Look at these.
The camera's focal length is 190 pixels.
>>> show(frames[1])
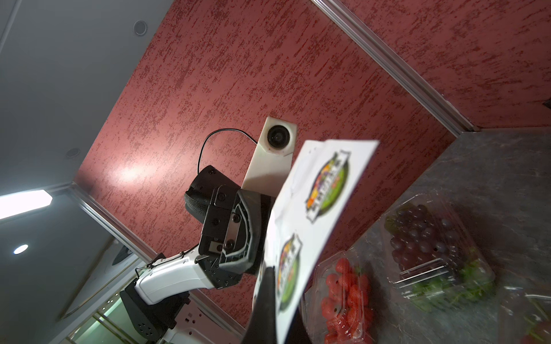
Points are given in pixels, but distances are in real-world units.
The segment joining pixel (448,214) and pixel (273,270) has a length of 43.6 centimetres.
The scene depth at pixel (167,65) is 65.0 centimetres.
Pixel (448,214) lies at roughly 36.4 centimetres from the camera.
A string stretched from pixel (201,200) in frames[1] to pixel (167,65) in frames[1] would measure 59.2 centimetres.
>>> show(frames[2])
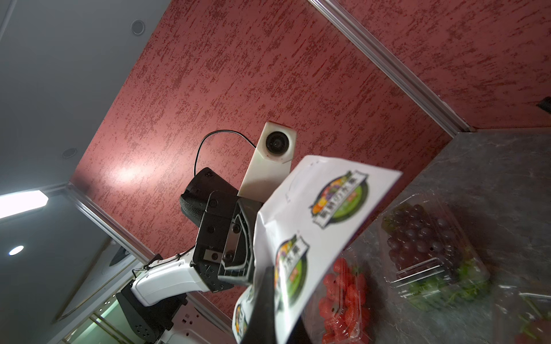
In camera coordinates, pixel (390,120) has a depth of 61.5 centimetres.
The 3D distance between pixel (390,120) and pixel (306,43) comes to 34.8 centimetres.
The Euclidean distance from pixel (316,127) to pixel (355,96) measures 14.7 centimetres.
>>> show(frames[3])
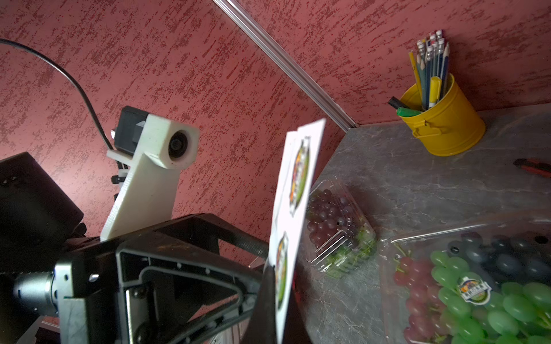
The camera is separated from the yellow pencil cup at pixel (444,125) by 33.2 centimetres.
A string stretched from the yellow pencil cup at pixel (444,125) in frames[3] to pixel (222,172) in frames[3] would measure 56.3 centimetres.
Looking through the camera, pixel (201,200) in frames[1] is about 25.8 centimetres away.
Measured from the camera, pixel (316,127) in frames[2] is 63.8 centimetres away.
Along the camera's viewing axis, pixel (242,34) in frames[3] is 61.1 centimetres out.
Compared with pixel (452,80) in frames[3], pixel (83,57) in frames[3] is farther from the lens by 19.0 centimetres.
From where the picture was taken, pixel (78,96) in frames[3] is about 51.4 centimetres away.
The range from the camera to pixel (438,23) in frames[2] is 39.2 centimetres.
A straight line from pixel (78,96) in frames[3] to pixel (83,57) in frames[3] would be 9.6 centimetres long.
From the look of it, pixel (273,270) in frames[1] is 8.6 centimetres from the camera.
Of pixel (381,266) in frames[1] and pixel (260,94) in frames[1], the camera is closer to pixel (381,266) in frames[1].
